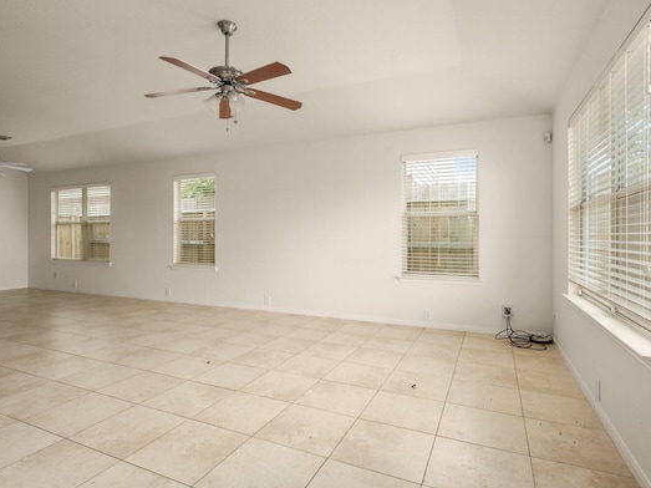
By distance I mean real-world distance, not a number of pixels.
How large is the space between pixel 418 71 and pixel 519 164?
1846 millimetres

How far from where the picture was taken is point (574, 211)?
3.44 m

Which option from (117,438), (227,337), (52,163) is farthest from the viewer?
(52,163)

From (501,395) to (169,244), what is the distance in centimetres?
580

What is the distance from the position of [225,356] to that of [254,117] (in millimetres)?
2934

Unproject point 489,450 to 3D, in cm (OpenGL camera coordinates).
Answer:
(92, -116, -214)

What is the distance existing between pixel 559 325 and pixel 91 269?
811 cm

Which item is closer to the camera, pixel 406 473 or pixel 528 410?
pixel 406 473

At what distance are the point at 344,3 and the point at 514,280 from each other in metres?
3.58

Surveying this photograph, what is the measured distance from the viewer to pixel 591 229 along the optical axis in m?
3.00

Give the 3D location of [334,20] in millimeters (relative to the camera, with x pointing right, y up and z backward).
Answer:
(58, 1613, -2725)

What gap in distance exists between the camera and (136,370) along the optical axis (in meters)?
3.30

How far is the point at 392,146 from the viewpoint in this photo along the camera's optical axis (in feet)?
16.8

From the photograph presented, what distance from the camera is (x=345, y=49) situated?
3123mm

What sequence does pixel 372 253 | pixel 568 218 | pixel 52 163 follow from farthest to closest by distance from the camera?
1. pixel 52 163
2. pixel 372 253
3. pixel 568 218

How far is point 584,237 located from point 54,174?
9452 mm

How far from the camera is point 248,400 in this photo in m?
2.74

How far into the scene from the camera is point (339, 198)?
5403 millimetres

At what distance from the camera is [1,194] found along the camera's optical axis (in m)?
7.73

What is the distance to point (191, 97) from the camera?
13.6 feet

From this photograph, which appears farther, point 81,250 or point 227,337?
point 81,250

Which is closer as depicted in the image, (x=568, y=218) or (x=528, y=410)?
(x=528, y=410)

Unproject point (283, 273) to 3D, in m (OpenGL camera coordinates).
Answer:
(-0.67, -0.45, -5.81)
